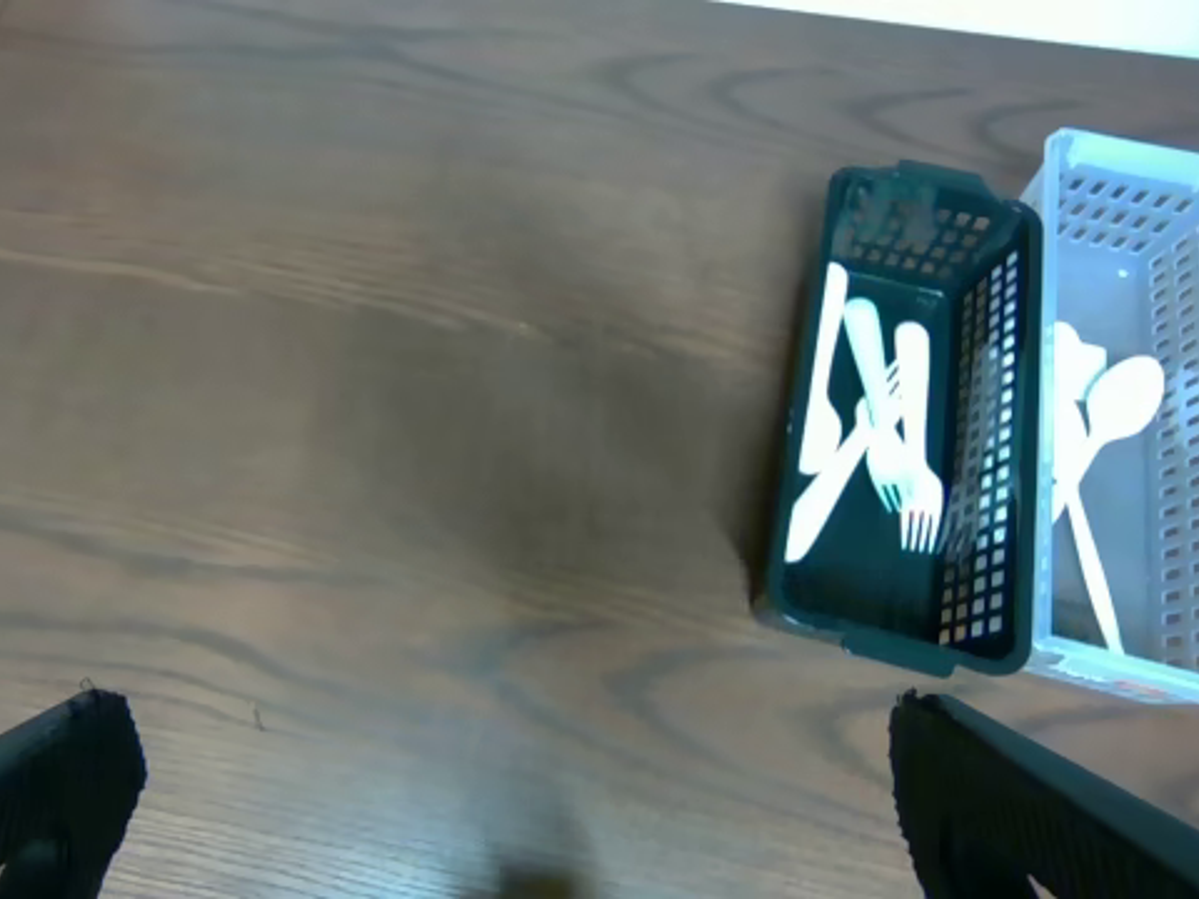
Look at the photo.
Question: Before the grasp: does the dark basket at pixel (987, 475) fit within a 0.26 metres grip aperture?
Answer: Yes

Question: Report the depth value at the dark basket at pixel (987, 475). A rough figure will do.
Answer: About 46 centimetres.

